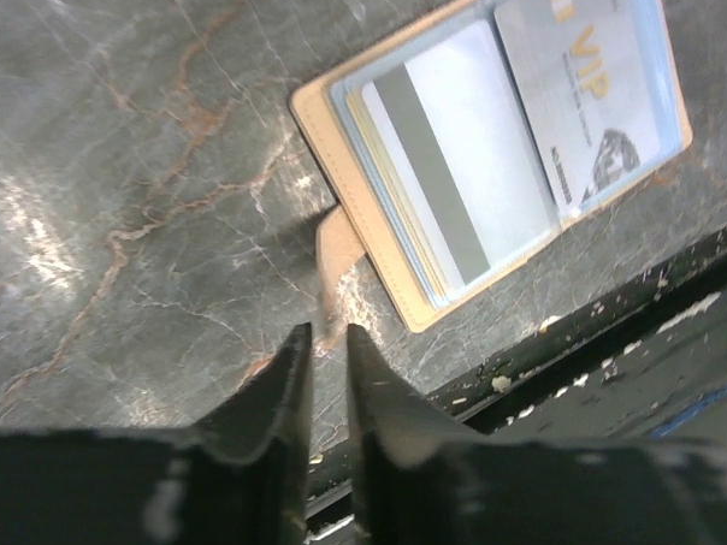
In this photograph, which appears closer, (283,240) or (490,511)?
(490,511)

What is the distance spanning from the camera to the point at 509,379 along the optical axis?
263mm

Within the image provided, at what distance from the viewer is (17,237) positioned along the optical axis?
0.497 ft

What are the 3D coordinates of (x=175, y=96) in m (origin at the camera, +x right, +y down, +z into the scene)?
(-0.059, -0.055, 0.159)

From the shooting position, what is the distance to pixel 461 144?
0.193m

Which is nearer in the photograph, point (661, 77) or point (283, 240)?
point (283, 240)

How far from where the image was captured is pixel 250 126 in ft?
0.559

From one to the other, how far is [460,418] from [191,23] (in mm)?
205

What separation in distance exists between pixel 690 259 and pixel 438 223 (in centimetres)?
17.7

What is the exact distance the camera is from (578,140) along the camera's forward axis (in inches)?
8.34

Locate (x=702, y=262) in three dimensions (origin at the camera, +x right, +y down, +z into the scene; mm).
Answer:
(189, -5, 299)

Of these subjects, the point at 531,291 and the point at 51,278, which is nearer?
the point at 51,278

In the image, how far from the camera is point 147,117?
0.158 metres

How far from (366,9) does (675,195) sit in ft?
0.572

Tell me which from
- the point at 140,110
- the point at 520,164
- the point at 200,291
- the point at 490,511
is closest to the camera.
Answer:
the point at 490,511

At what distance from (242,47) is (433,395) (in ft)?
0.545

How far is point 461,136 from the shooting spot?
0.630 feet

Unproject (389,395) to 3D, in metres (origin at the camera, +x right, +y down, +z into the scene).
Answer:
(0.005, 0.022, 0.095)

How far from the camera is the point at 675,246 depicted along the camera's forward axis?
0.261m

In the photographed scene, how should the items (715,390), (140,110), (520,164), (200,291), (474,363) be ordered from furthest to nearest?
1. (715,390)
2. (474,363)
3. (520,164)
4. (200,291)
5. (140,110)

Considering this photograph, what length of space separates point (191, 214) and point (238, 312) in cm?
3.8

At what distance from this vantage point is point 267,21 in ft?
0.541

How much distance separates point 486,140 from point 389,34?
2.04 inches
